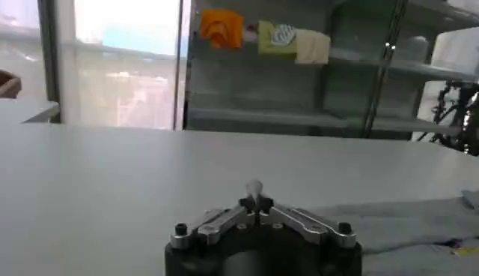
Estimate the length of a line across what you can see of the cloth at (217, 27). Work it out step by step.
Real size ≈ 17.9 cm
Edge pixels: (200, 27), (241, 29)
Apparent size = √((241 − 200)² + (29 − 27)²) = 41 px
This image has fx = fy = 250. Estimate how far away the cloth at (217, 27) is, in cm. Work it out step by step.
Distance = focal length × real size ÷ apparent size = 250 × 17.9 ÷ 41 = 109.1 cm
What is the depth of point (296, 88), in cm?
164.0
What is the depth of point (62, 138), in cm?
43.3
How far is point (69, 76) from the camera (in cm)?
145.6
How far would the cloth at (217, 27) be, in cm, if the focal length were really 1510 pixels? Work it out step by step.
Distance = focal length × real size ÷ apparent size = 1510 × 17.9 ÷ 41 = 659.2 cm
